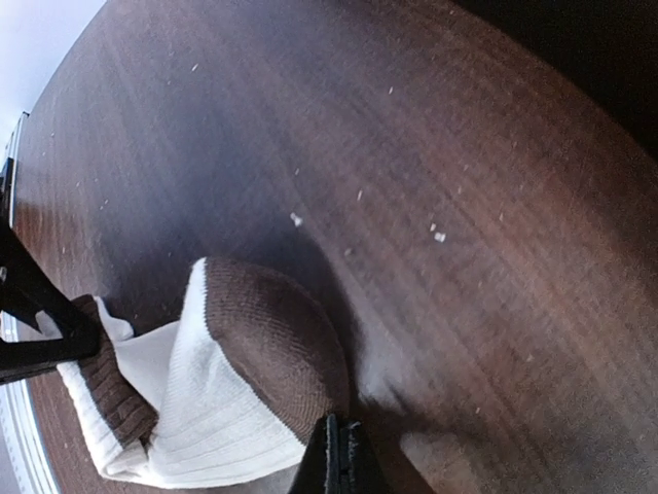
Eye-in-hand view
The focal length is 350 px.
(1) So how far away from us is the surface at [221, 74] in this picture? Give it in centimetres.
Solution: about 15.6 cm
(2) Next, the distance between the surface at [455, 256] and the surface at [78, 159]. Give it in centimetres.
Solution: about 27.6 cm
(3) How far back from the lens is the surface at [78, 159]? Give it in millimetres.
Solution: about 218 mm
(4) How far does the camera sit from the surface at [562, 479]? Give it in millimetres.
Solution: about 66 mm
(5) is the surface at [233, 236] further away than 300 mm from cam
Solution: no
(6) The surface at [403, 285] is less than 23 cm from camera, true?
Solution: yes
